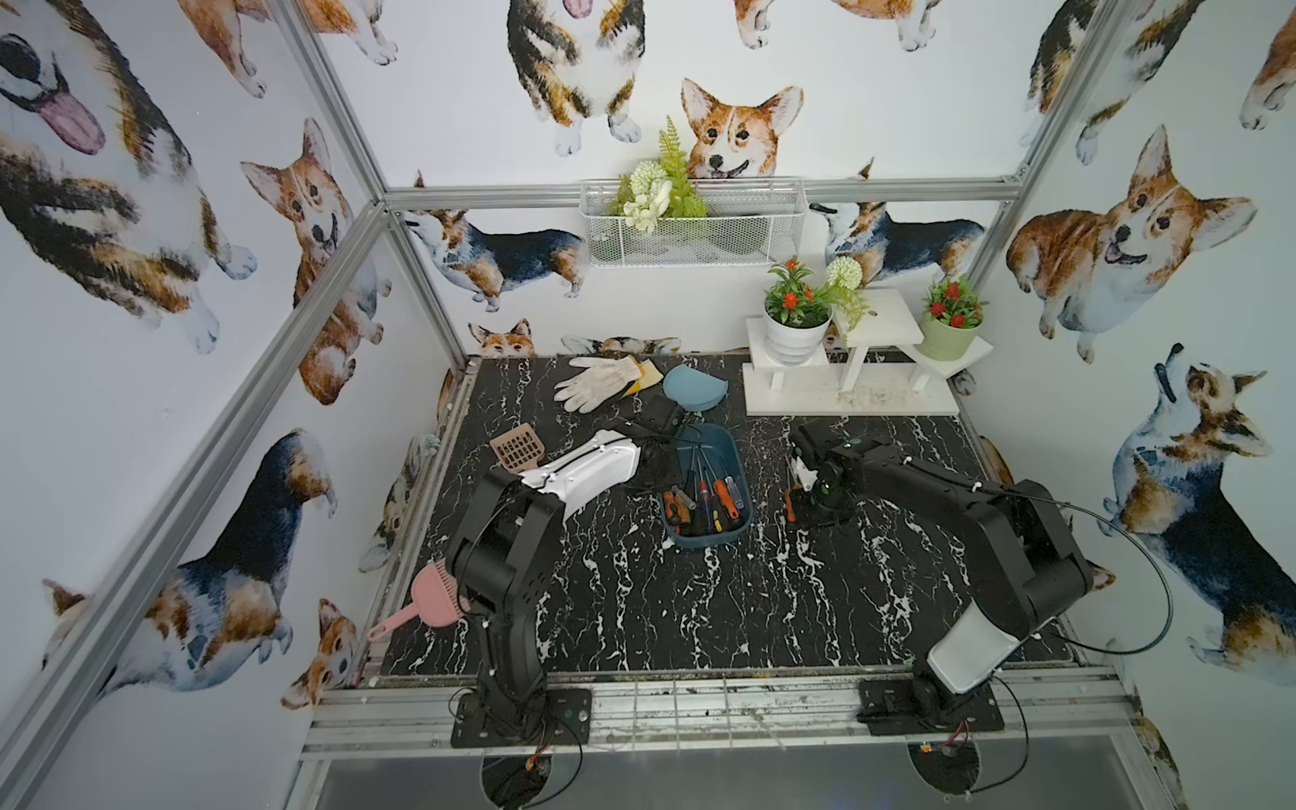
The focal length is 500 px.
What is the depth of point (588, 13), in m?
0.75
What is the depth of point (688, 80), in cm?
82.8
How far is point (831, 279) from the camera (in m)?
0.92
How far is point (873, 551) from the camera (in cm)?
91.9
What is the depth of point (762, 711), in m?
0.77
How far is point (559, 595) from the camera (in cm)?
87.5
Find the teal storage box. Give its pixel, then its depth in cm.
(725, 451), 101.7 cm
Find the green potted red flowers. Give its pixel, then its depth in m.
(952, 323), 0.941 m
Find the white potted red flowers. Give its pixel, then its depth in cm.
(797, 321), 95.6 cm
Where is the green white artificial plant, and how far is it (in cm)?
(652, 192), 80.3 cm
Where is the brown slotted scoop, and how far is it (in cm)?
(520, 449), 107.2 cm
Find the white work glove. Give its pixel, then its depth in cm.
(600, 378), 117.4 cm
